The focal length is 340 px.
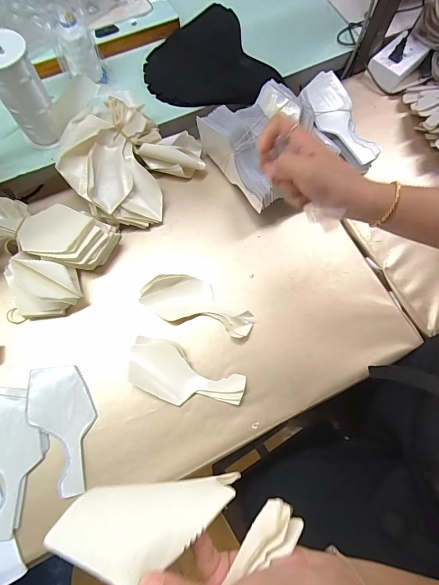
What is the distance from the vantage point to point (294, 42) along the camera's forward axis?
2.573 feet

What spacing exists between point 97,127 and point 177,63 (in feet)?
0.754

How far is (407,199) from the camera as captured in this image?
0.338m

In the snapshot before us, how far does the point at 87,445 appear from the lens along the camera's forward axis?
0.487m

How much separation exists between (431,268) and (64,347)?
61.4cm

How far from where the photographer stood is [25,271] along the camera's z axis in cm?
51.6

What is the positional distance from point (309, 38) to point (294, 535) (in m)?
0.935

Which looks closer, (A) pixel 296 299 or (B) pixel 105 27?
(A) pixel 296 299

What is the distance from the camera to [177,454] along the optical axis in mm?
490

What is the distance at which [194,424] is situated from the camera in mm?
504

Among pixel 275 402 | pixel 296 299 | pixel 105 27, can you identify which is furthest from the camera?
pixel 105 27

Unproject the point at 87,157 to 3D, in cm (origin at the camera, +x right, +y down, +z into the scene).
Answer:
(-22.0, -22.5, 56.5)

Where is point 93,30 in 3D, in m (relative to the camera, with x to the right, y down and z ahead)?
(-0.246, -0.509, 0.661)

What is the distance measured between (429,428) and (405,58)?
2.291 feet

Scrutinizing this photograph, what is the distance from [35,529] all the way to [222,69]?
81.8 cm

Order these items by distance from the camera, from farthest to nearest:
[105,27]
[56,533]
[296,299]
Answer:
[105,27] → [296,299] → [56,533]

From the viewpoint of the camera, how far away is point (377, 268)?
58.9 centimetres

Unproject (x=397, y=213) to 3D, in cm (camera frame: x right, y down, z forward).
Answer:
(18.2, -8.0, 34.6)

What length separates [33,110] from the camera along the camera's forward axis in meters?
0.554

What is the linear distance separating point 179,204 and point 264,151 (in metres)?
0.286

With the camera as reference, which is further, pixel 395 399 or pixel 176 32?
pixel 176 32

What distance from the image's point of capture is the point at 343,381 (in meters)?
0.527

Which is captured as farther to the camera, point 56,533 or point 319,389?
point 319,389
